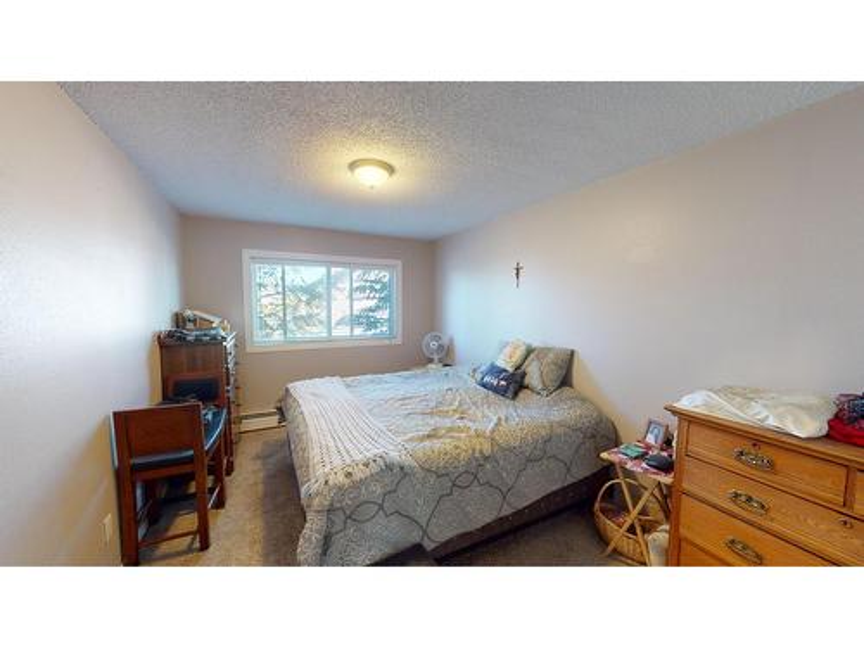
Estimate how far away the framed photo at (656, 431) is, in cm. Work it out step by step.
Edges: (660, 420), (653, 447)
Actual size ≈ 16.1 cm
Size in the image = √((660 - 653)² + (447 - 420)²) = 28 px
Focal length ≈ 300 px
Depth = focal length · actual size / size in the image = 300 · 16.1 / 28 = 172.5 cm
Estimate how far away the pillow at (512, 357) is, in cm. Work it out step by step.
Edges: (521, 340), (505, 369)
Actual size ≈ 29.4 cm
Size in the image = √((521 - 505)² + (369 - 340)²) = 33 px
Depth = focal length · actual size / size in the image = 300 · 29.4 / 33 = 267.3 cm
